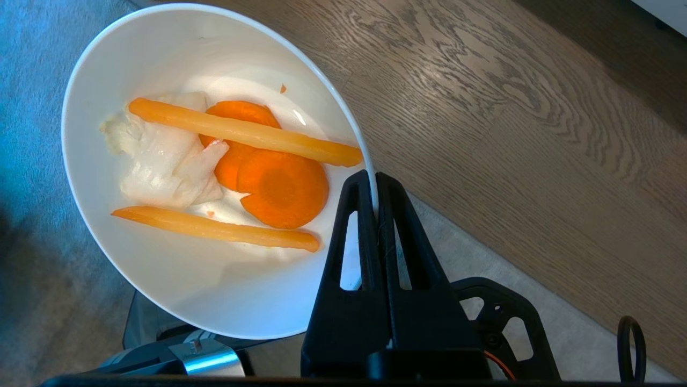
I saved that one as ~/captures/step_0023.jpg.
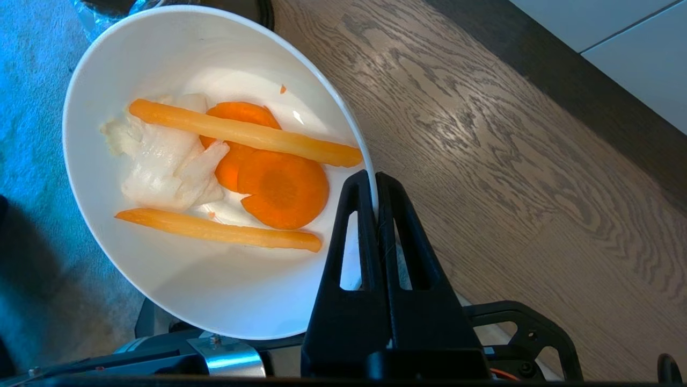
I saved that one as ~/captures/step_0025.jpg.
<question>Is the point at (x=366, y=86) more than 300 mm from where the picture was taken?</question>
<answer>Yes.</answer>
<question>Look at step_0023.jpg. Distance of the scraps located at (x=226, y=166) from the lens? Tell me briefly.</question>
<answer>Estimated at 157 mm.</answer>
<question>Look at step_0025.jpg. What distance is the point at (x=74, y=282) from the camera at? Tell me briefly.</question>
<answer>About 918 mm.</answer>
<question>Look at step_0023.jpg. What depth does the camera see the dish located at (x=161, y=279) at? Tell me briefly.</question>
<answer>The dish located at (x=161, y=279) sits about 153 mm away.</answer>
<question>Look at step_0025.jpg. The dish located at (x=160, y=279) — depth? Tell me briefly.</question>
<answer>The dish located at (x=160, y=279) sits about 147 mm away.</answer>
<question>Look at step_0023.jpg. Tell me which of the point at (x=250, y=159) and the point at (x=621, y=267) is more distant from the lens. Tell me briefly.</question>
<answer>That would be the point at (x=621, y=267).</answer>
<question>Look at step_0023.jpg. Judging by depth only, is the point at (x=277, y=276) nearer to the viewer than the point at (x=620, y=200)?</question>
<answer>Yes.</answer>
